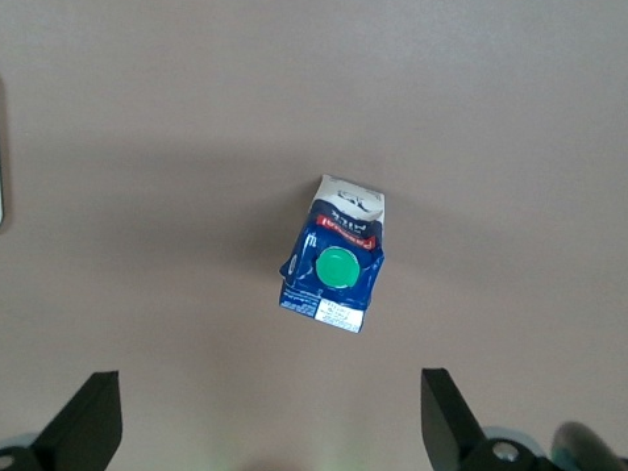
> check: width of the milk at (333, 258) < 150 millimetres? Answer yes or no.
Yes
